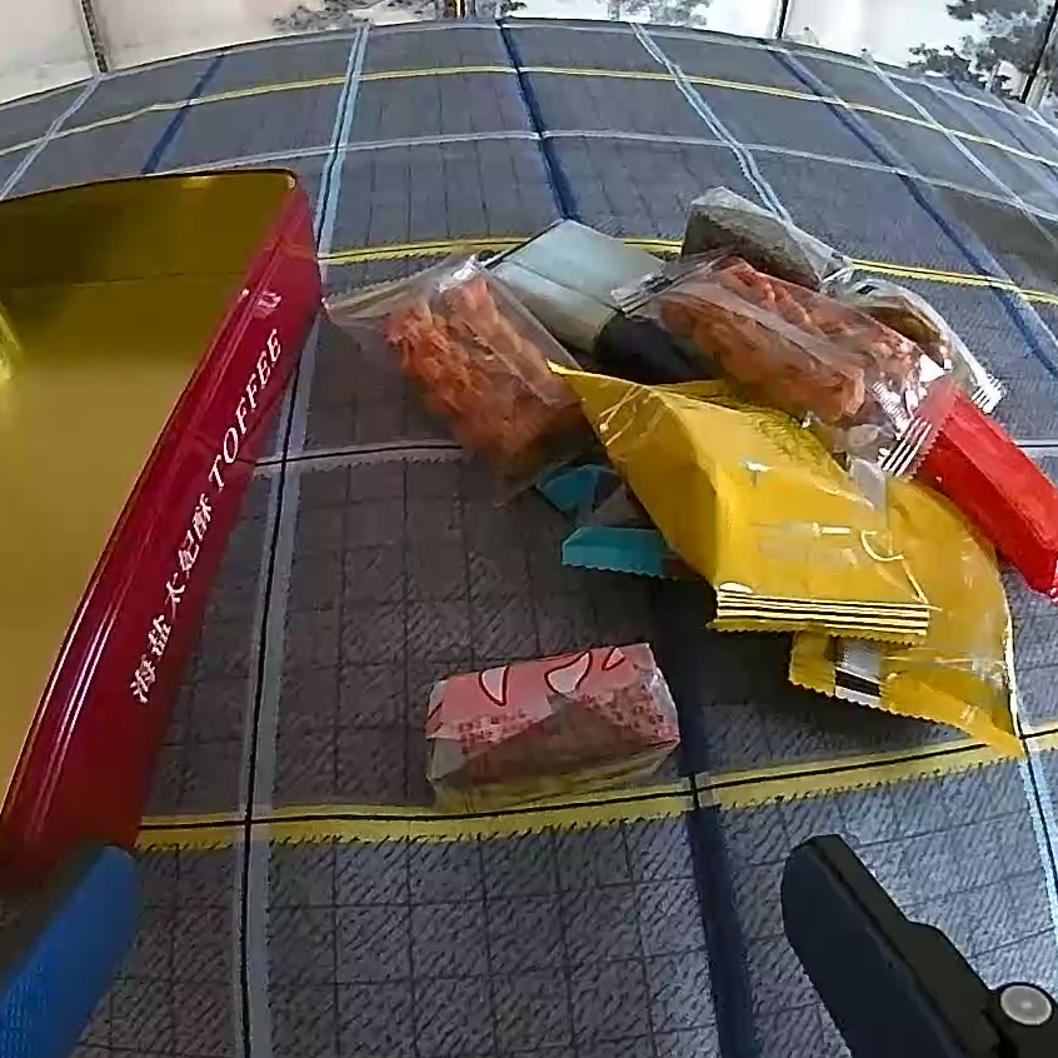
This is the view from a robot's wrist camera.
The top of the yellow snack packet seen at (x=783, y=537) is 4.9 cm above the table.
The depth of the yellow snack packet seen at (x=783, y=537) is 15.3 cm.
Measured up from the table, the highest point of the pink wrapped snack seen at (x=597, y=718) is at 3.1 cm.
